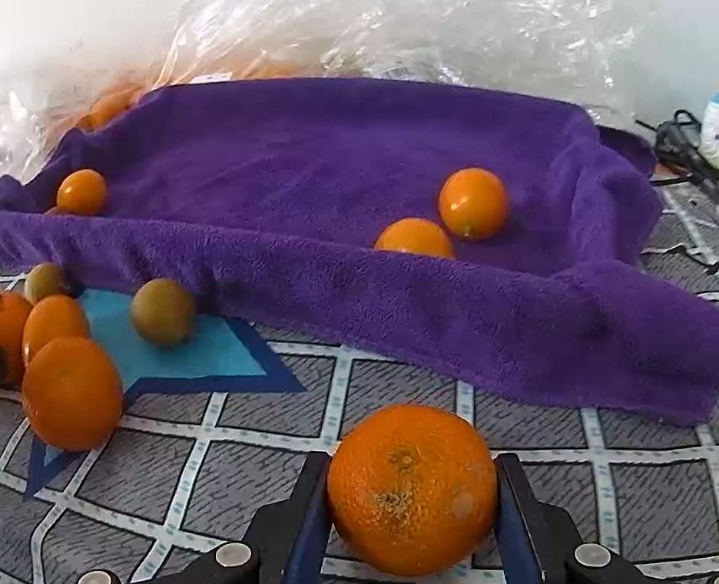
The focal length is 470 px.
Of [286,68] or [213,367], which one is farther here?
[286,68]

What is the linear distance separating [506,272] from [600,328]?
0.112 feet

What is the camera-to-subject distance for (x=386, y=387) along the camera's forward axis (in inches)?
6.15

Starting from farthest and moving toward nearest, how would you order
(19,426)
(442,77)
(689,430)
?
1. (442,77)
2. (19,426)
3. (689,430)

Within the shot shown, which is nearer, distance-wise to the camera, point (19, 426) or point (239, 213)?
point (19, 426)

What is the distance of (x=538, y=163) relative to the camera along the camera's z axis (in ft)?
0.885

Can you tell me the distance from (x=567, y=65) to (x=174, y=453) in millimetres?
398

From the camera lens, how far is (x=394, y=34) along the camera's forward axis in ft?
1.201

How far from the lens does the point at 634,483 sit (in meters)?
0.117

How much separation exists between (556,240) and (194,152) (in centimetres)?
25.1

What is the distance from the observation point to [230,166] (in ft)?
0.960

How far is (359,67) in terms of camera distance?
34.3 centimetres

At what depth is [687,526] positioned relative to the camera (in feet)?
0.333

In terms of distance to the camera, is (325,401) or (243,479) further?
(325,401)

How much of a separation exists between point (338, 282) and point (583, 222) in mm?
104

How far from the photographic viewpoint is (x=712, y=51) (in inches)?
13.71

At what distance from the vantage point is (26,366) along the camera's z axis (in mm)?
149

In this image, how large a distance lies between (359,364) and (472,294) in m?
0.048

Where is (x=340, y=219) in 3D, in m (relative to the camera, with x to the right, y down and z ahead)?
(-0.010, -0.036, 0.232)

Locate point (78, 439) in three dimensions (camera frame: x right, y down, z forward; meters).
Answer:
(-0.095, 0.045, 0.132)

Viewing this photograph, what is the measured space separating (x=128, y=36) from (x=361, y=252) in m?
0.507

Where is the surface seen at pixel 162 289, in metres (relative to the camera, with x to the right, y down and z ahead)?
(-0.077, -0.002, 0.174)

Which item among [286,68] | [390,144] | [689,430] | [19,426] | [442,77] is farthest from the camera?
[286,68]
